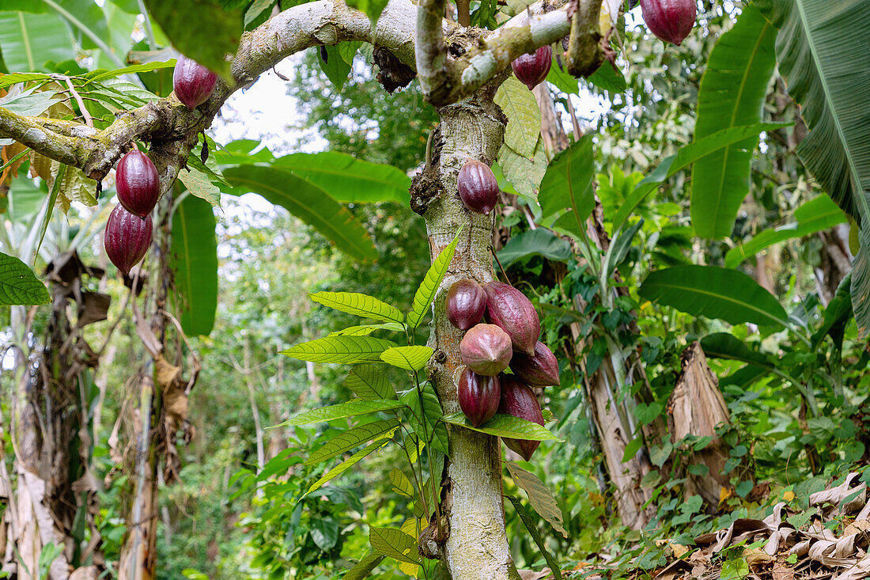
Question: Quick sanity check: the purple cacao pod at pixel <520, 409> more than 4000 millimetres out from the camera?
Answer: no

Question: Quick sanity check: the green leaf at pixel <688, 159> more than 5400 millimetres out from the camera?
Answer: no

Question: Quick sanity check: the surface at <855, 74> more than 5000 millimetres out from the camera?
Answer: no

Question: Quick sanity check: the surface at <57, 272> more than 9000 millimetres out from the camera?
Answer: no

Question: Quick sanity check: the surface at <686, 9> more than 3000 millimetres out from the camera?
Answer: no

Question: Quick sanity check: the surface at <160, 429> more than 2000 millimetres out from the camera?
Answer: yes

